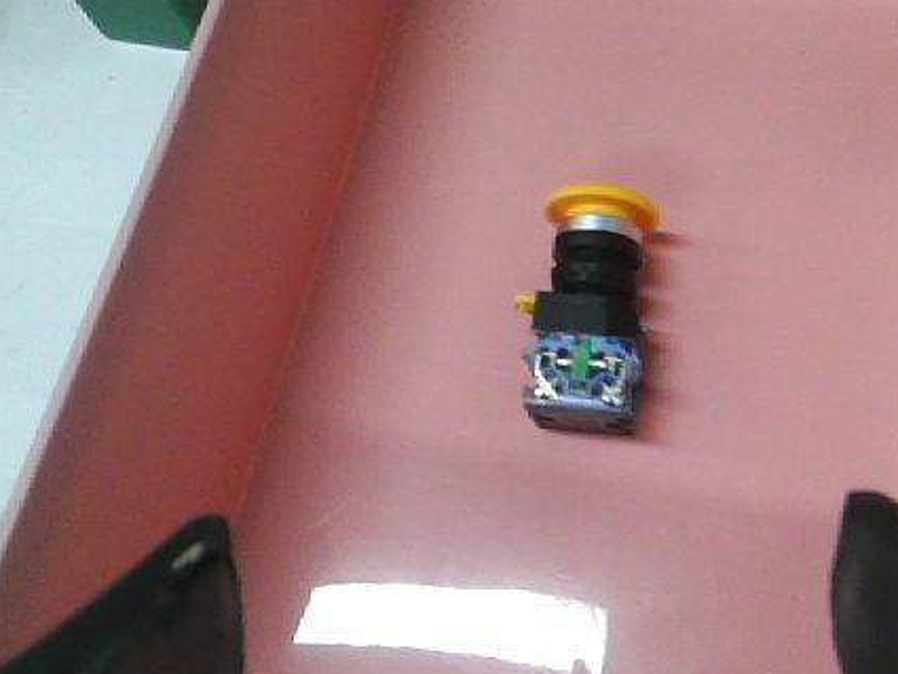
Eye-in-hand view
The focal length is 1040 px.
Does the pink bin at x=799, y=28 appear to the right of the jaws? Answer: Yes
To increase the distance from the pink bin at x=799, y=28, which vertical direction in the image should the gripper take? Answer: Down
Along the gripper's pointing axis, does a displacement of 700 mm bring the fingertips beyond the plane level with the pink bin at x=799, y=28? Answer: Yes
